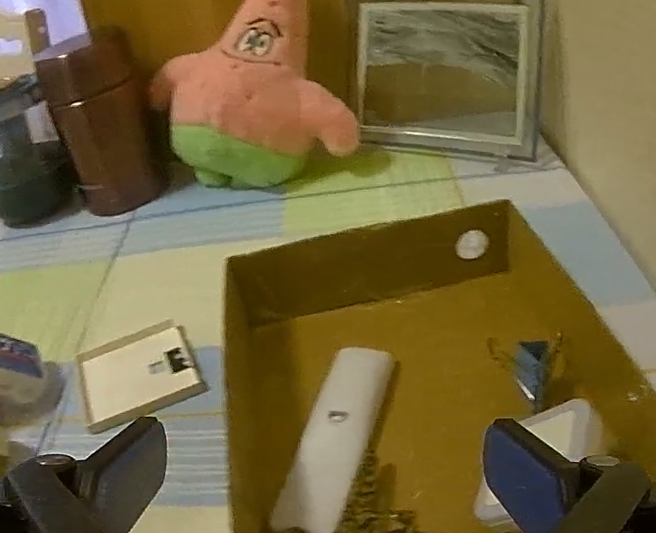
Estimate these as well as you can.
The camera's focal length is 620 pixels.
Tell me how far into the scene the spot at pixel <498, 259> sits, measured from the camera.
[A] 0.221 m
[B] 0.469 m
B

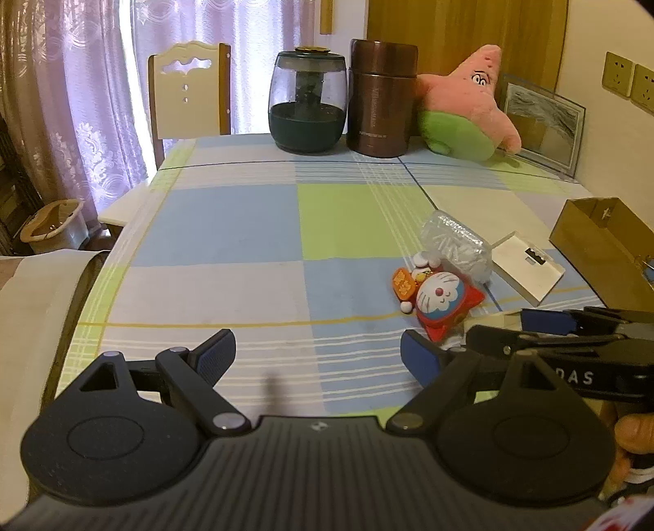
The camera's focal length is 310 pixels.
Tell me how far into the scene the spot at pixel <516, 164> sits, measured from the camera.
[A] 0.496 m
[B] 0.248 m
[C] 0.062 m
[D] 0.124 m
A

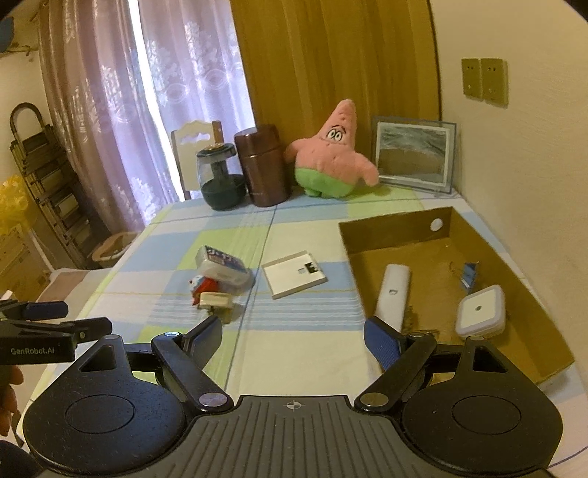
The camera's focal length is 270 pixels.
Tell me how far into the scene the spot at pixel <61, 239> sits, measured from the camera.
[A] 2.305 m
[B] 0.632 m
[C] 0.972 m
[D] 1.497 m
D

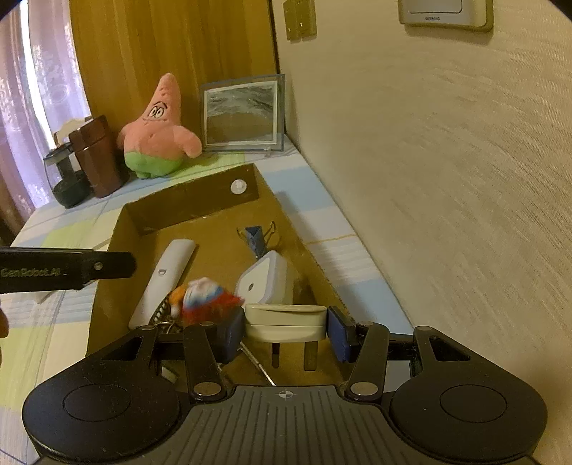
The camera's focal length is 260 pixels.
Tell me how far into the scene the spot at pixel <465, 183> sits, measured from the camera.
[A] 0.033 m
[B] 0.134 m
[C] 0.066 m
B

